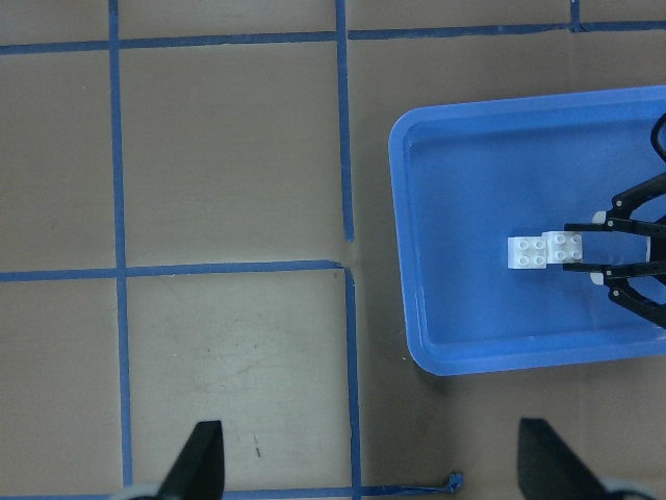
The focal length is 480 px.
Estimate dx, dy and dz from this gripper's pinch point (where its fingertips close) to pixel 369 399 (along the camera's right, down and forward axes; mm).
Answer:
(24, 98, 349)

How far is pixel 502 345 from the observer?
50.2 cm

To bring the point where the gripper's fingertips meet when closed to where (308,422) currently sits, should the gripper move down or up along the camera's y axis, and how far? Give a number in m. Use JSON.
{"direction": "down", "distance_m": 0.122}

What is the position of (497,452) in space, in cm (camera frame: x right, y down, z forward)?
(17.1, 21.1, 50.7)

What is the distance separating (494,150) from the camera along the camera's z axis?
50.6 cm

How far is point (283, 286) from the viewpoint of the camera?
1.676ft

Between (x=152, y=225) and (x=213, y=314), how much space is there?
0.11 m

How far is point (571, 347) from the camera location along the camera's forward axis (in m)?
0.48

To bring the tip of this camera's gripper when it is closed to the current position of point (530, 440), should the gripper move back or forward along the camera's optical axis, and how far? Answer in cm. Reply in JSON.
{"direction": "back", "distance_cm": 2.5}

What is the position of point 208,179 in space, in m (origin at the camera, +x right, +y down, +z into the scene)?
(-0.135, -0.077, 0.512)

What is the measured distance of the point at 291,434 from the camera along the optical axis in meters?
0.51

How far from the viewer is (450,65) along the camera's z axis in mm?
509

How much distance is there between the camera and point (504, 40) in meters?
0.51

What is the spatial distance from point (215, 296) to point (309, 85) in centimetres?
24.4

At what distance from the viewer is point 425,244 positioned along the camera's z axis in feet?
1.66

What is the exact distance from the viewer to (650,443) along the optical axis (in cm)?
50.5

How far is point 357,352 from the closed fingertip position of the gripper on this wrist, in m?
0.35

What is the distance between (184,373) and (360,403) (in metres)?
0.19

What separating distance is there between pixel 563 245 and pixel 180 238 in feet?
1.29

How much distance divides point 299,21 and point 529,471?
19.42 inches

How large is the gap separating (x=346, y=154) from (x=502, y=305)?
22.8 centimetres

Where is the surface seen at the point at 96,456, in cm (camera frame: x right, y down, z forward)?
(-25.5, 21.8, 51.2)
